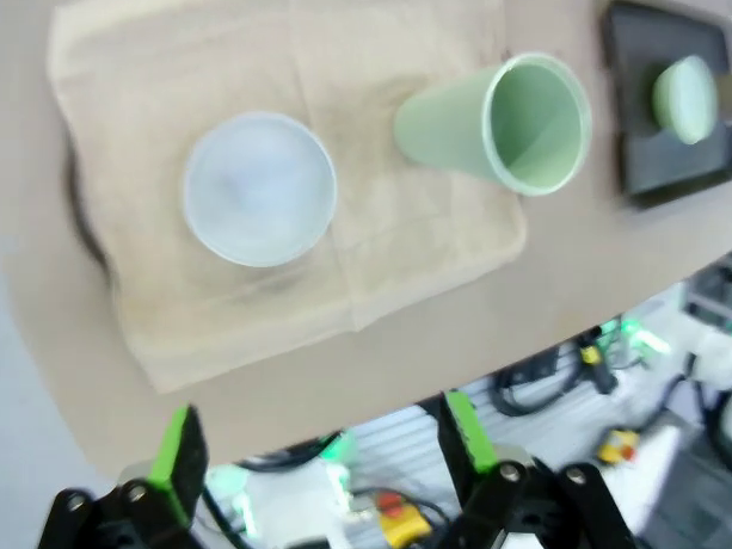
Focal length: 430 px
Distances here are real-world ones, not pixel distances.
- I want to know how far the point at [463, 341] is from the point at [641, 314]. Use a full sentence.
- Between the point at [463, 341] and the point at [641, 314], the distance is 0.572 m.
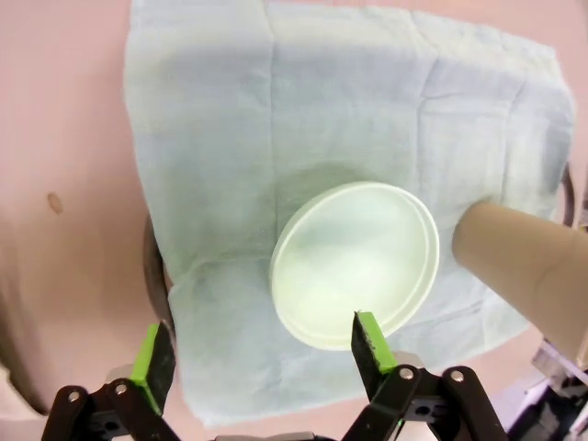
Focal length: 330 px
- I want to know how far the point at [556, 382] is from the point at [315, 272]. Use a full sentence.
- Between the point at [556, 382] and the point at [315, 272], the distance is 2.281 m.
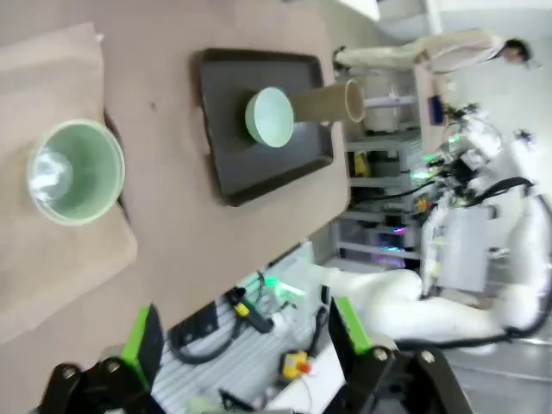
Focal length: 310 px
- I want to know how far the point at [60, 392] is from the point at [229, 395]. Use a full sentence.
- Between the point at [60, 392] and the point at [229, 395], the distance is 0.712 m.
